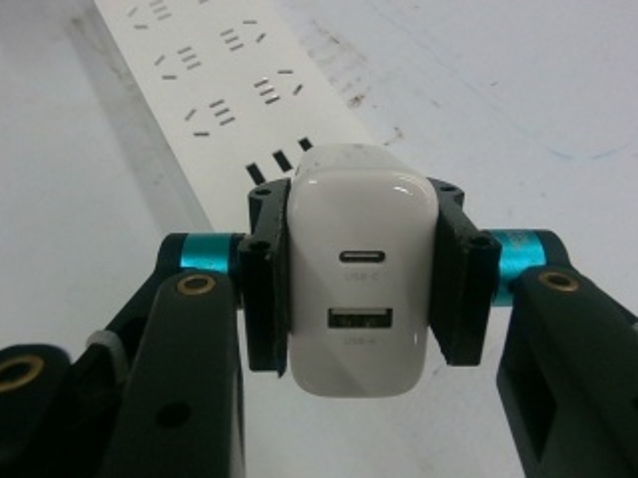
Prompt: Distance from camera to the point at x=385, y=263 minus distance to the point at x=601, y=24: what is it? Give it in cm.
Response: -17.9cm

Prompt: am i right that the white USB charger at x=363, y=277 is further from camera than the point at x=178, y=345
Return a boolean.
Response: true

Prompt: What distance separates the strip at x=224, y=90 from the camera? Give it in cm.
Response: 22.2cm

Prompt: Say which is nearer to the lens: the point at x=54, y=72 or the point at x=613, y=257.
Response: the point at x=613, y=257

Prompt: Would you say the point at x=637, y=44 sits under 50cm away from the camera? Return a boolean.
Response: true

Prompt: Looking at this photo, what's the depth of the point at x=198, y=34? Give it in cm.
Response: 23.7cm

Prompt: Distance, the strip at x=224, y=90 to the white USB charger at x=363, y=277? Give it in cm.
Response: 16.0cm

